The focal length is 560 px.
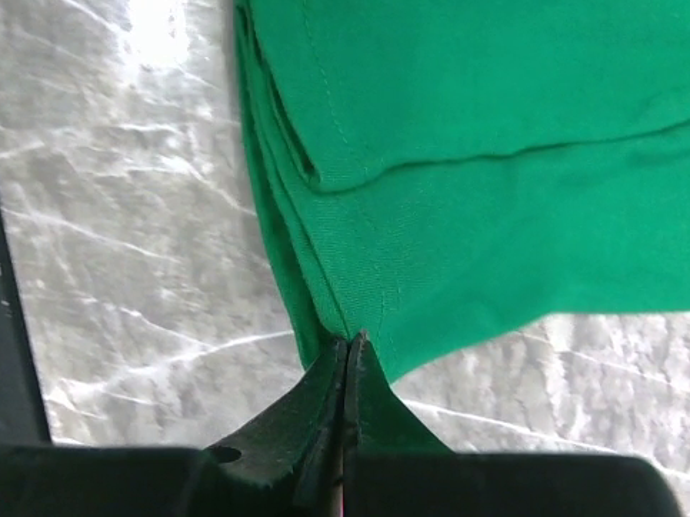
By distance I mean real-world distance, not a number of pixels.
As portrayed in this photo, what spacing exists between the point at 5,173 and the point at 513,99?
178 mm

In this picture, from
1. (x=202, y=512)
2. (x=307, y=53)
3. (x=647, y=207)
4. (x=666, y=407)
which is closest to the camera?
(x=202, y=512)

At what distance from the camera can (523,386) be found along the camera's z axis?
0.234 meters

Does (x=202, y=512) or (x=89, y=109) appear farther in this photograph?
(x=89, y=109)

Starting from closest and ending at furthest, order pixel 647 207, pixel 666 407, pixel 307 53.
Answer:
pixel 307 53 < pixel 647 207 < pixel 666 407

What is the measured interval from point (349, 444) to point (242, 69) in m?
0.150

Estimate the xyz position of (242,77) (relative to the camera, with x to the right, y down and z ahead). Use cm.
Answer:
(-3.5, -6.1, 19.5)

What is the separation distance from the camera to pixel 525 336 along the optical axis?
0.747 ft

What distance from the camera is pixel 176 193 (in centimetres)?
20.4

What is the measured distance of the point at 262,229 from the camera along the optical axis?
205 millimetres

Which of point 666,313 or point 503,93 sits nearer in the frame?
point 503,93

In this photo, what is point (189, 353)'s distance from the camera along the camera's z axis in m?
0.219

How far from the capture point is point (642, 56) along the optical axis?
7.78 inches

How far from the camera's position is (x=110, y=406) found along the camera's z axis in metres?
0.221

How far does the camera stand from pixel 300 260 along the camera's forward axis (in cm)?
20.3

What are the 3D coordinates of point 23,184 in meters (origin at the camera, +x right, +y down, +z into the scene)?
(-0.111, -0.025, 0.199)

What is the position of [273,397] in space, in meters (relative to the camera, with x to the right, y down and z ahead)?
(-0.029, 0.056, 0.226)

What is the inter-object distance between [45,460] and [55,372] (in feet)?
0.679

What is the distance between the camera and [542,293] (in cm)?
21.7

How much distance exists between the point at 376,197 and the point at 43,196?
0.383 ft

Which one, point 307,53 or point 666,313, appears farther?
point 666,313

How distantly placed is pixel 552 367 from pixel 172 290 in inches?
6.19

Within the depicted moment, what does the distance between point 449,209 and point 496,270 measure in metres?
0.031
